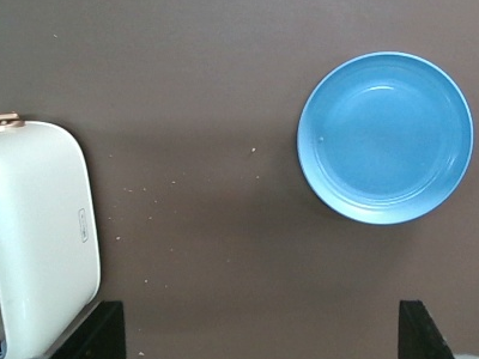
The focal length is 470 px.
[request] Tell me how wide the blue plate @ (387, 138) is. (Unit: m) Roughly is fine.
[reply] Roughly 0.20 m.
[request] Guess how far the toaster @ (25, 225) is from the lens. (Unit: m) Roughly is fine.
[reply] Its depth is about 0.41 m.
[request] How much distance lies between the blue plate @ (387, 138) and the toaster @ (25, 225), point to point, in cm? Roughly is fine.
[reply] That's roughly 38 cm.
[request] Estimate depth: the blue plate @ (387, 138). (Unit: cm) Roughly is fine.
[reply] About 54 cm from the camera.
